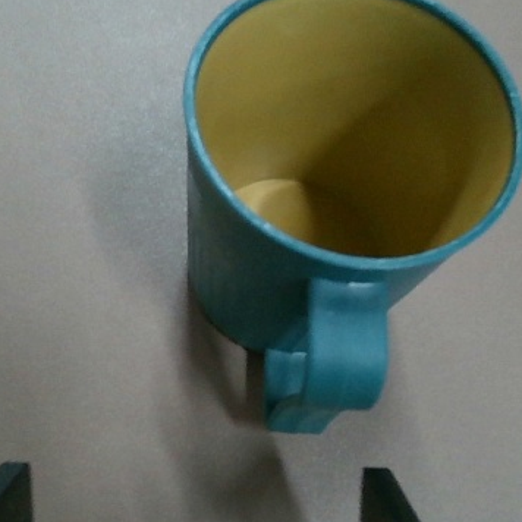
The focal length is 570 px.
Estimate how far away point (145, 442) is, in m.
0.191
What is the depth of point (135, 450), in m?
0.190
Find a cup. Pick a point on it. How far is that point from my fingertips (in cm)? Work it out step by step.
Where the fingertips would meet: pixel (197, 498), depth ≈ 16.4 cm
Cup: pixel (357, 119), depth ≈ 19.1 cm
Forward = object depth − fingertip depth = 19.1 − 16.4 = 2.7 cm
Right of the fingertips ≈ 5.2 cm
Down from the fingertips ≈ -11.7 cm
Straight-line distance = √(forward² + right² + down²) = √(2.7² + 5.2² + (-11.7)²) = 13.1 cm
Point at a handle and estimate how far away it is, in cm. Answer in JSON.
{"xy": [324, 371], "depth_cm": 12.2}
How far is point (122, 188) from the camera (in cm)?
22.6
